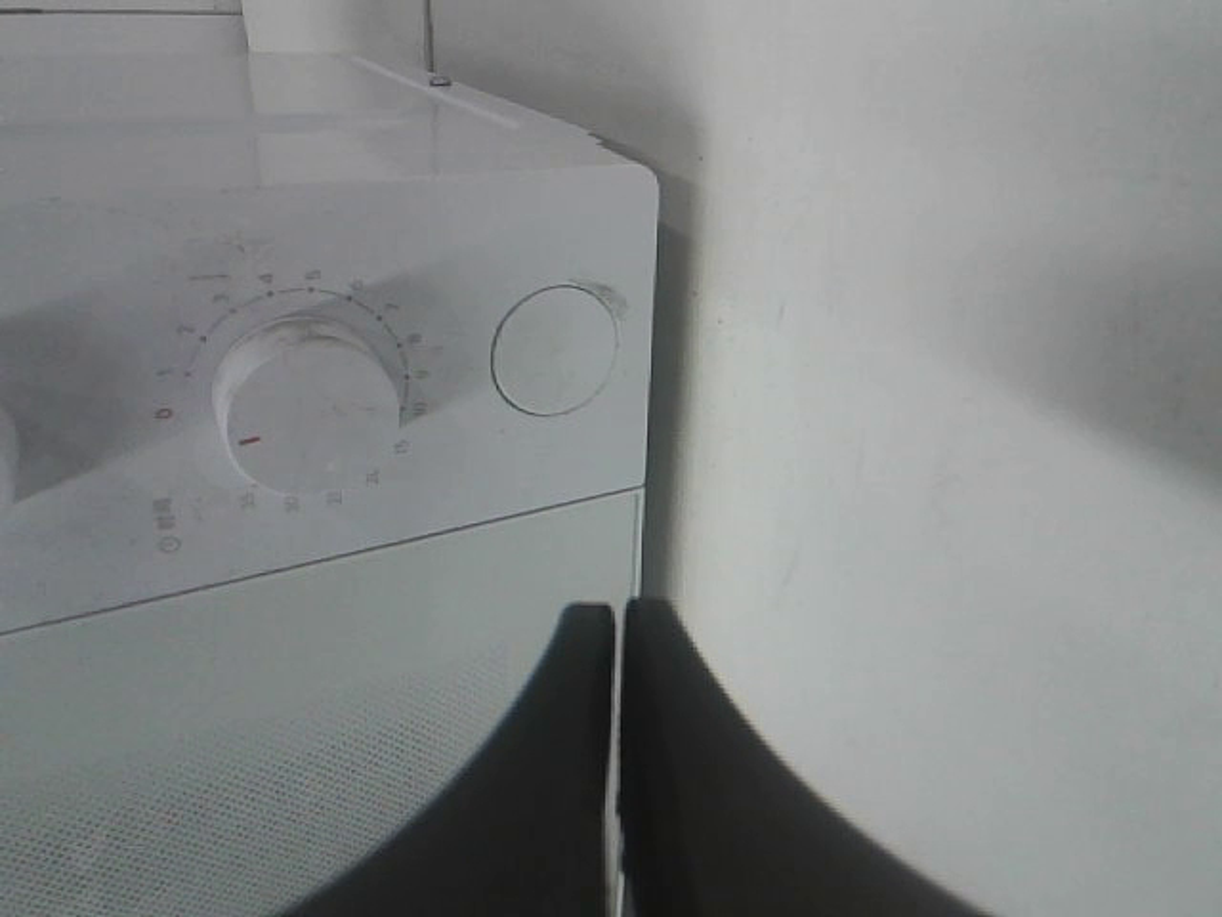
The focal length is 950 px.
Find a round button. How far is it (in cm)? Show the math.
Location: (558, 339)
Opposite edges: (555, 287), (555, 415)
Apparent size = 415 - 287 = 128 px
Physical size ≈ 3.5 cm
Distance from the camera = focal length × physical size / apparent size = 950 × 3.5 / 128 = 26.0 cm
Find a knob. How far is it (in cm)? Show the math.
Location: (302, 392)
Opposite edges: (223, 438), (388, 374)
Apparent size = √((388 - 223)² + (438 - 374)²) = 177 px
Physical size ≈ 3.6 cm
Distance from the camera = focal length × physical size / apparent size = 950 × 3.6 / 177 = 19.3 cm
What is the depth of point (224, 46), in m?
0.925
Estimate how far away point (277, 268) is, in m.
0.207
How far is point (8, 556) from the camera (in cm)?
20.5
